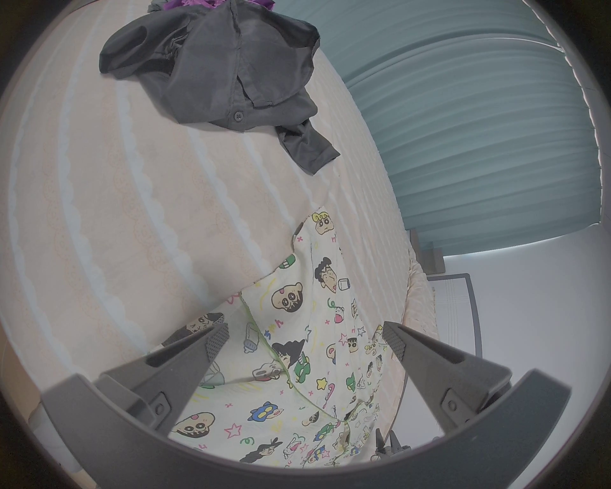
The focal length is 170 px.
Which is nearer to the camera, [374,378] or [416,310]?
[374,378]

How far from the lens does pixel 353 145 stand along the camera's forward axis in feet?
1.81

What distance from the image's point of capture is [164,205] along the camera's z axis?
5.03 inches

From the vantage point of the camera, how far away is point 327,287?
275 mm

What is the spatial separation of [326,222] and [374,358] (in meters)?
0.41

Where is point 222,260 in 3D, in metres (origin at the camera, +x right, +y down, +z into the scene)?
(-0.089, 0.017, 0.166)

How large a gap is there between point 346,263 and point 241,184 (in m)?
0.26

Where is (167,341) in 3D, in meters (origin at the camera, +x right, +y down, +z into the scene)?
(-0.125, 0.088, 0.109)

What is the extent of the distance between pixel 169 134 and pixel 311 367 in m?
0.37

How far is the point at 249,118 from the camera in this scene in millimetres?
190

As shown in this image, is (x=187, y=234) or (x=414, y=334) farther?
(x=187, y=234)

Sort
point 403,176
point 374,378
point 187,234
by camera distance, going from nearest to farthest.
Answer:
point 187,234 < point 374,378 < point 403,176

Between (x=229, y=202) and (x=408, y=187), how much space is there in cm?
147.9

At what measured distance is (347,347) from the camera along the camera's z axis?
11.55 inches

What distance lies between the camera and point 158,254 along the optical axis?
0.12m

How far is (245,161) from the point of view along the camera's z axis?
0.20m

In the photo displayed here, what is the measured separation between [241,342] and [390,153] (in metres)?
1.51

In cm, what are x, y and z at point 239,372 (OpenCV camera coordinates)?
(-7.4, 14.6, 15.1)

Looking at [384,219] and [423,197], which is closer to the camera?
[384,219]

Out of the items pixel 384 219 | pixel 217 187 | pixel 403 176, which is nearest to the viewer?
pixel 217 187

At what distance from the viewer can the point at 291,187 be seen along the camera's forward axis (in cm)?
26.5

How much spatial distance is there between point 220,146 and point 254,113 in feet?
0.23

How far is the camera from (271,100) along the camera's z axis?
0.631 feet
